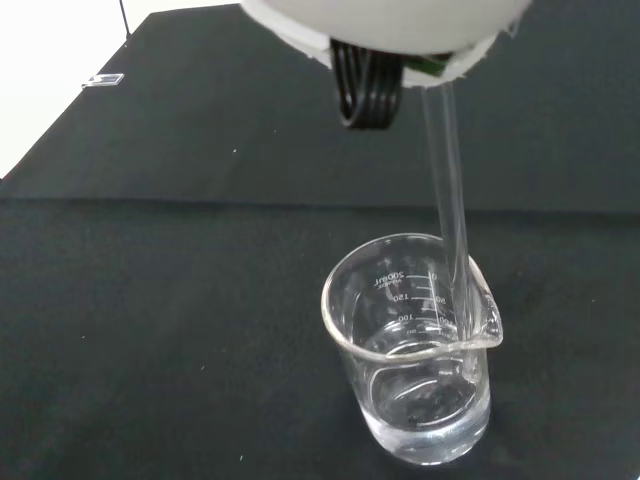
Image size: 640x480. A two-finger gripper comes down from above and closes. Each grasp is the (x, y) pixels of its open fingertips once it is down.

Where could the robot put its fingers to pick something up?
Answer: [[312, 349], [515, 312]]

